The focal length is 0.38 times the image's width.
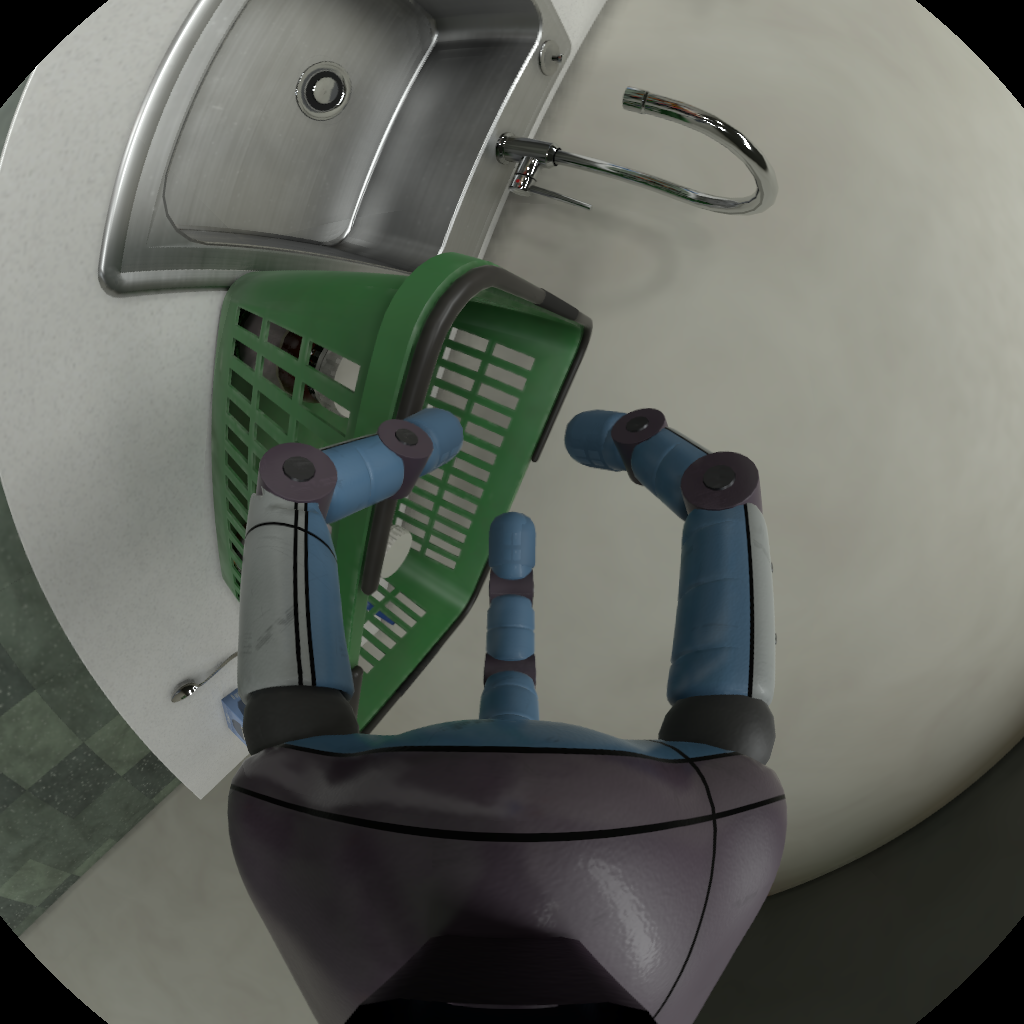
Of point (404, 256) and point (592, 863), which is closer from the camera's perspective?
point (592, 863)

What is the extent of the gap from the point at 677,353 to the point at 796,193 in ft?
1.103

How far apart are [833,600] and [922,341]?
0.459 meters

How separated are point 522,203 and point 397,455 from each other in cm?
60.3

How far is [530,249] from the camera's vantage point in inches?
19.89

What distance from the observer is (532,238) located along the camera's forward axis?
497 millimetres

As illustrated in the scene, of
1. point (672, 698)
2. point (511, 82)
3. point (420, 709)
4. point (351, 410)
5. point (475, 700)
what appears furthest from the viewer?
point (420, 709)

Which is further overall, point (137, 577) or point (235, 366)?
point (137, 577)

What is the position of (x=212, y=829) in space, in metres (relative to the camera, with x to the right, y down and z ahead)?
(-1.761, 1.866, 1.272)

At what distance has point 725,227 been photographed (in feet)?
1.285

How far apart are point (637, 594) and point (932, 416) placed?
608 millimetres

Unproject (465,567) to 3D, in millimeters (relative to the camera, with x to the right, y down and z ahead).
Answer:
(-64, 76, 532)

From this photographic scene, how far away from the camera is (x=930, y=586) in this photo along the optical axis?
416 mm

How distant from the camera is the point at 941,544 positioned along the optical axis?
0.389 meters

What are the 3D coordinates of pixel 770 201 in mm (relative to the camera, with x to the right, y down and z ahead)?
(256, -307, 241)

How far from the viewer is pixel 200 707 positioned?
0.384 metres

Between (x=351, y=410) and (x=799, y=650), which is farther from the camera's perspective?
(x=799, y=650)

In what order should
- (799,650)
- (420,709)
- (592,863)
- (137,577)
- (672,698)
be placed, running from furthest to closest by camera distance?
(420,709) → (799,650) → (137,577) → (672,698) → (592,863)

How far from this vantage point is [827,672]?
1.810 ft

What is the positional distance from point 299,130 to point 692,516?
1.922 feet

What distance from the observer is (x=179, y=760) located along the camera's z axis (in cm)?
35.3

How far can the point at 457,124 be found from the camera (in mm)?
348

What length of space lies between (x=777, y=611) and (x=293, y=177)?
0.978 metres
